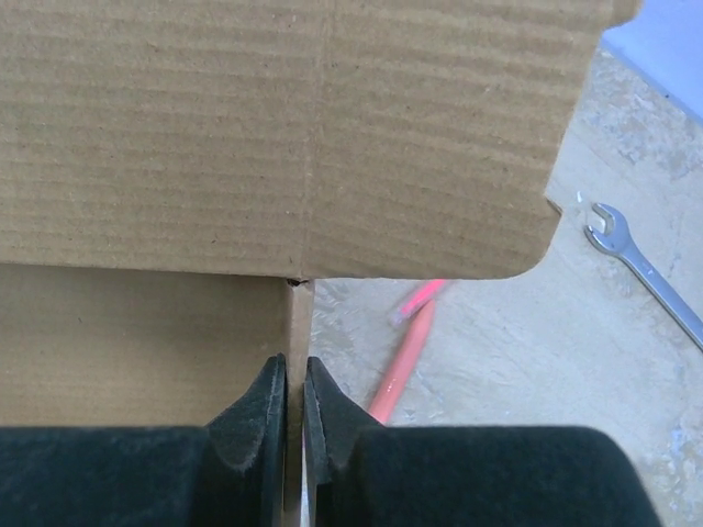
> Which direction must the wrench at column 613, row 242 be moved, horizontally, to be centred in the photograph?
left
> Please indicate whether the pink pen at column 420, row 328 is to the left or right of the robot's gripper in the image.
right
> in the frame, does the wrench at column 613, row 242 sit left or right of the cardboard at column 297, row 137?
right
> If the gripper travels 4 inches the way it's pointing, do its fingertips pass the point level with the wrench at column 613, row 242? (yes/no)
no
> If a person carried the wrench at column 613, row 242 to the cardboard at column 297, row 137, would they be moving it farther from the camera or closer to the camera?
closer
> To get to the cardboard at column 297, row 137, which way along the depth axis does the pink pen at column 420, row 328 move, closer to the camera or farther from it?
closer
